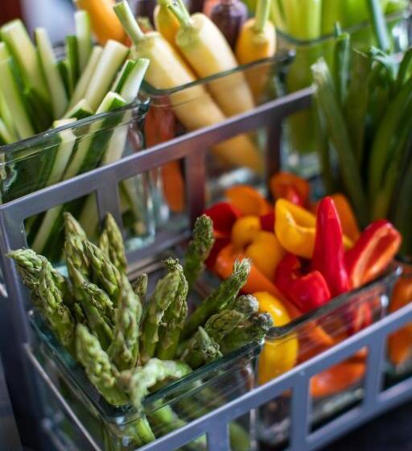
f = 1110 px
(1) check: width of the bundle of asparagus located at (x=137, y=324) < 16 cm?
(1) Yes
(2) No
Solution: 1
